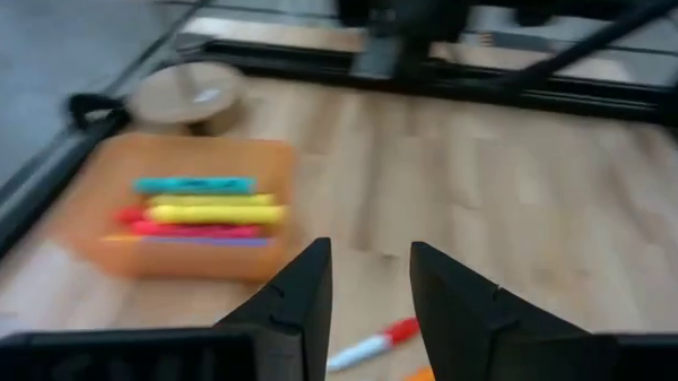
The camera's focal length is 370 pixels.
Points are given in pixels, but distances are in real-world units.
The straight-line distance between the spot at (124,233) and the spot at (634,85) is 69.2 centimeters.
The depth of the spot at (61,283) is 32.1 centimeters.
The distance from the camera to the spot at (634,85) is 53.1 centimeters.
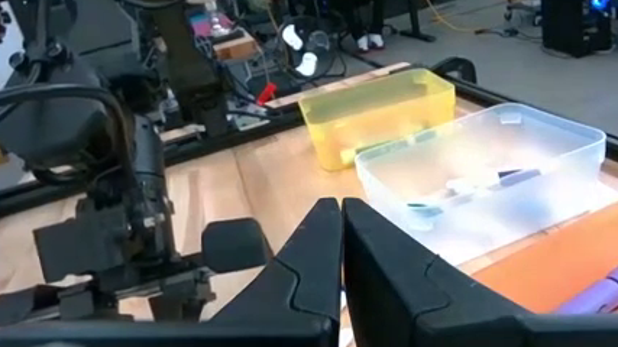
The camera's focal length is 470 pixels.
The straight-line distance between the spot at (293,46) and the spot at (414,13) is 156.3 centimeters.
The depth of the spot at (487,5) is 481.0 centimeters.
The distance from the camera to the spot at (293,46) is 359.6 centimeters.
